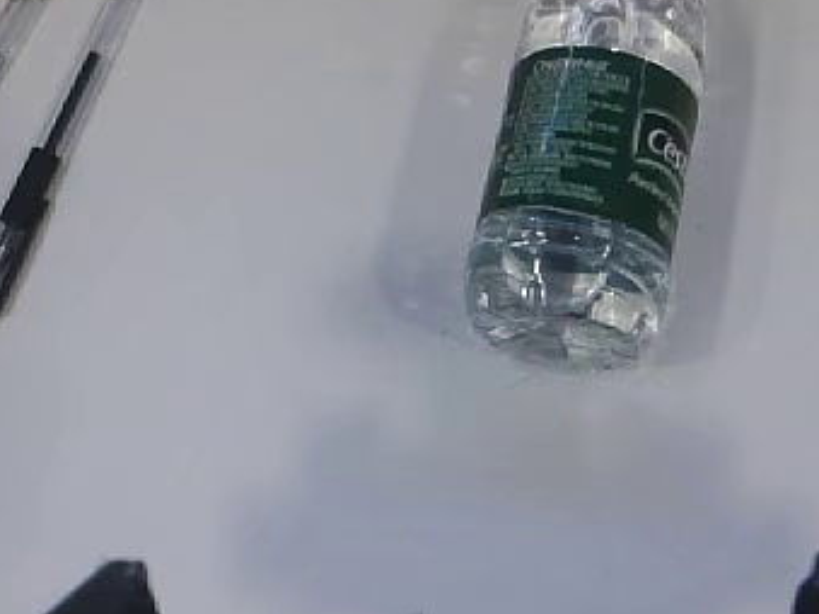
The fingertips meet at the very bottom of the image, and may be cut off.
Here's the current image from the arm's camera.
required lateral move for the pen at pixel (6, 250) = left
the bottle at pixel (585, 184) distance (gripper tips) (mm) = 228
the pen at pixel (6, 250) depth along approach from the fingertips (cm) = 30.0
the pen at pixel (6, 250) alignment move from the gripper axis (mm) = left: 157; down: 70
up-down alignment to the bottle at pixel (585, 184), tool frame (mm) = down: 24
